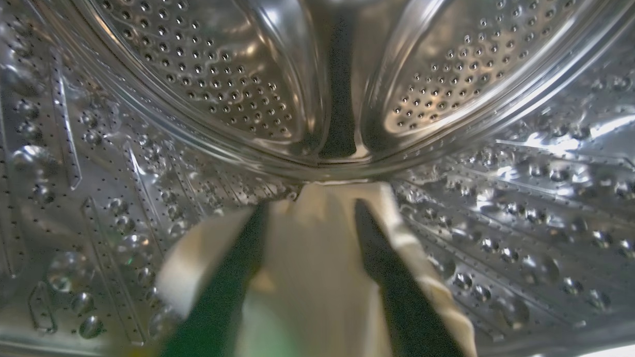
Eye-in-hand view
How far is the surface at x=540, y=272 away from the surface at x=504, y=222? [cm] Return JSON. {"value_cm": 4.5}
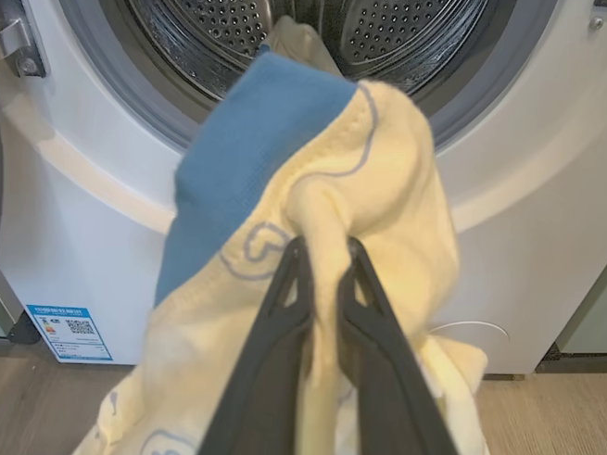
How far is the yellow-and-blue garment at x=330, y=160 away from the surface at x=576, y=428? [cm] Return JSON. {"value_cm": 62.5}
